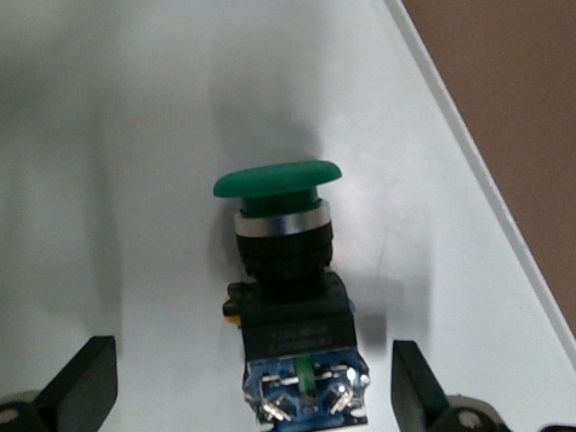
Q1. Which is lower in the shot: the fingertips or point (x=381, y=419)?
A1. point (x=381, y=419)

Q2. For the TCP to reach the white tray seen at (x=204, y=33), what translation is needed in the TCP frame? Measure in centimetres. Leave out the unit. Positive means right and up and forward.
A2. (-1.9, +11.1, +1.4)

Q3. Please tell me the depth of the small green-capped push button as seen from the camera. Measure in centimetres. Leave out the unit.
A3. 13.6

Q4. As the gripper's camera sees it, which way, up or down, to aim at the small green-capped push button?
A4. up

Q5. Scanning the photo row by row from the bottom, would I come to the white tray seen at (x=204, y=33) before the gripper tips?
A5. no

